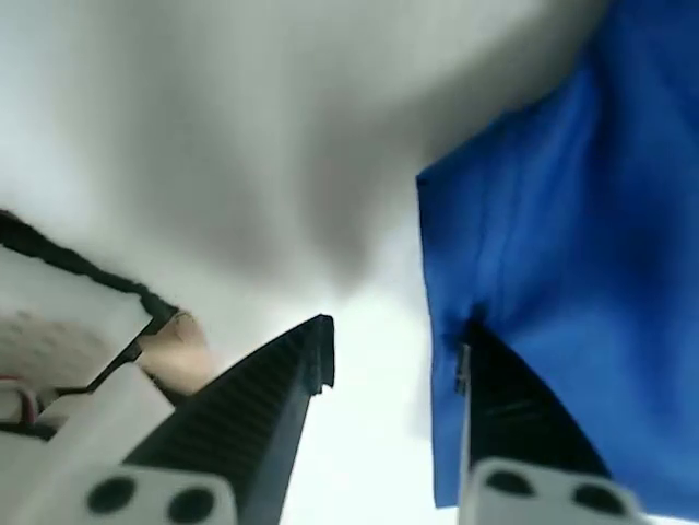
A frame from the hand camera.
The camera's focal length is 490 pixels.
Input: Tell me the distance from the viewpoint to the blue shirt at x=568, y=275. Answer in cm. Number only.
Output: 11.9
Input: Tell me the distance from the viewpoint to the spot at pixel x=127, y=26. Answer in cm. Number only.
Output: 10.3
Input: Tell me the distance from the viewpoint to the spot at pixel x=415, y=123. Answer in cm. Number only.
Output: 10.0
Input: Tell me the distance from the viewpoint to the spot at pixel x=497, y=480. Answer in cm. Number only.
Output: 7.6
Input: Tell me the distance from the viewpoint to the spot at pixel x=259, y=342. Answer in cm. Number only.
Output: 14.8
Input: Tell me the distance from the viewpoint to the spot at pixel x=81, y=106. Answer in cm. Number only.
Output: 11.6
